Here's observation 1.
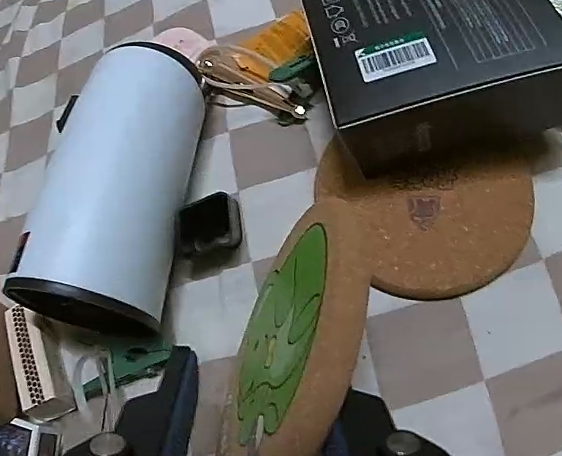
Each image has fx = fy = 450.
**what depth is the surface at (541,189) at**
174 mm

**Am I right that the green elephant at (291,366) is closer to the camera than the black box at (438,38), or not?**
yep

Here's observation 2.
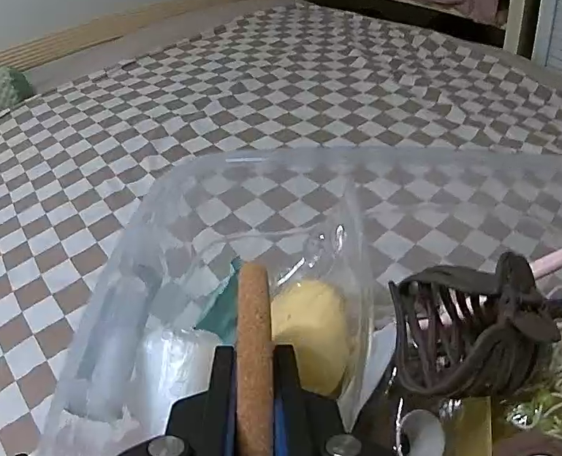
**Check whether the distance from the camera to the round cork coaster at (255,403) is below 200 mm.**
yep

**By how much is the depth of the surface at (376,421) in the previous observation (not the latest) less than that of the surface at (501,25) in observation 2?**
832 mm

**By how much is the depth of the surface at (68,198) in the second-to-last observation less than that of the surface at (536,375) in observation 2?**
39 mm

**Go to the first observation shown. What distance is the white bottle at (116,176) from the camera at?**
162 mm

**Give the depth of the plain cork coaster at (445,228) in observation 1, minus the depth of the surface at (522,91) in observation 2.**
-652 mm

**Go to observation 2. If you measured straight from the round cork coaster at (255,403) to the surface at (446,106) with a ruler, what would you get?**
789 mm

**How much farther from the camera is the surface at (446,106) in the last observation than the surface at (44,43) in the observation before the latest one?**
466 mm

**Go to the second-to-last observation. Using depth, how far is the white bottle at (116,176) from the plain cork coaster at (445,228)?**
131 mm

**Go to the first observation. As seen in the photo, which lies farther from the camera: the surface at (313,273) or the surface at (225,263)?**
the surface at (225,263)

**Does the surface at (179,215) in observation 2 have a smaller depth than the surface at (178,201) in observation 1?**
nope

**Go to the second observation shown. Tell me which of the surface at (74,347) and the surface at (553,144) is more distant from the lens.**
the surface at (553,144)

